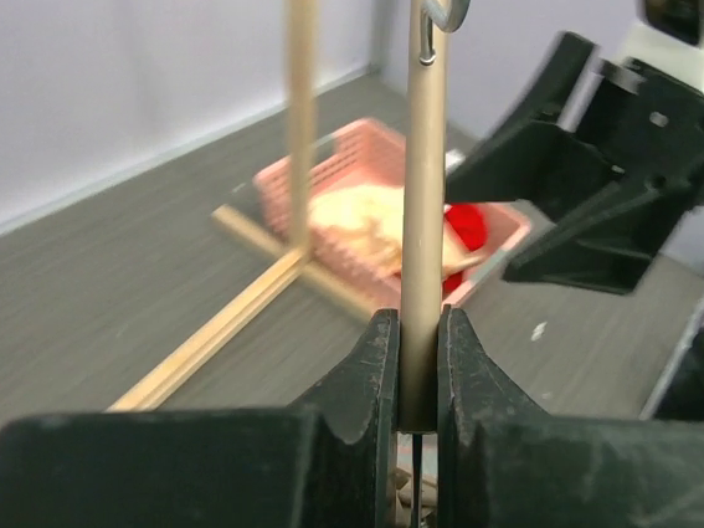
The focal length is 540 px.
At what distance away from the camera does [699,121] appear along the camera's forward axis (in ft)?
0.73

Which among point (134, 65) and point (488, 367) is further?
point (134, 65)

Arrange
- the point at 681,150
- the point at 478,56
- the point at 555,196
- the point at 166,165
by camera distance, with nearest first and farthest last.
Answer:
the point at 681,150
the point at 555,196
the point at 166,165
the point at 478,56

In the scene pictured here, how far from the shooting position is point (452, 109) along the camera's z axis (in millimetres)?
990

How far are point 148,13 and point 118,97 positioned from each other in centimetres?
11.4

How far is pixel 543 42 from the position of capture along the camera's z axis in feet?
2.66

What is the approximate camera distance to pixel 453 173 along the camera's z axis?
0.933 ft

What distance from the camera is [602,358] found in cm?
64.4

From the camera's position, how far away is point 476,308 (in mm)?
678

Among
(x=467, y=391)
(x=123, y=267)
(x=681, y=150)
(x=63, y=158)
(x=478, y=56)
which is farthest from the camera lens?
(x=478, y=56)

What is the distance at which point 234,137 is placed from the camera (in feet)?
2.81

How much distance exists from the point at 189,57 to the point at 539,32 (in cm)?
52.3

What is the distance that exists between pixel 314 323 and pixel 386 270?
0.11 m

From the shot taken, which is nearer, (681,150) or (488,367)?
(488,367)

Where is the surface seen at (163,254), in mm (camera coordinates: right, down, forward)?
(-229, -12, 694)

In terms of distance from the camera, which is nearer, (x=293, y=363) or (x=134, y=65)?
(x=293, y=363)

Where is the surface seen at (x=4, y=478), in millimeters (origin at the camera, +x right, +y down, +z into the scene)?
(-21, 13, 35)

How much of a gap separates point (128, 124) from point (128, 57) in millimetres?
93

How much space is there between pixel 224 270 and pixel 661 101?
542mm

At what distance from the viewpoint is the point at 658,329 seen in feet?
2.24

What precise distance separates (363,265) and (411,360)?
508 mm

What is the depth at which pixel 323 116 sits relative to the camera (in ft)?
3.02

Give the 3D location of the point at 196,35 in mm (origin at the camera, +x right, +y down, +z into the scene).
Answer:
(-209, -314, 761)
